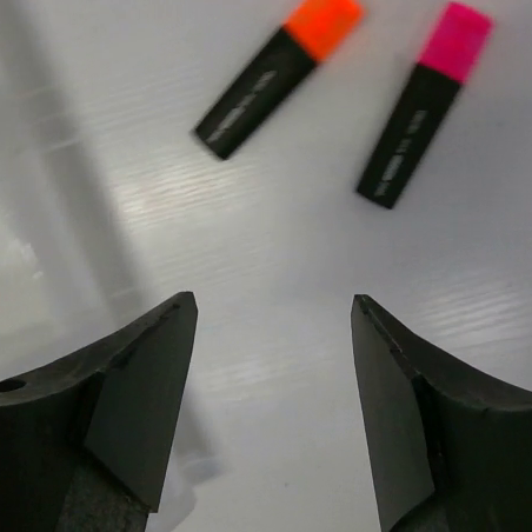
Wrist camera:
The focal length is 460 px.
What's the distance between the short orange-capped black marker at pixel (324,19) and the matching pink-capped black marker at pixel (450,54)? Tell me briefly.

~0.065 m

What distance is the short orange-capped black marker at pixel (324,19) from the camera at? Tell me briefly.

It's roughly 0.228 m from the lens.

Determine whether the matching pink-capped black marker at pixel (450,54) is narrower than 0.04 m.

Yes

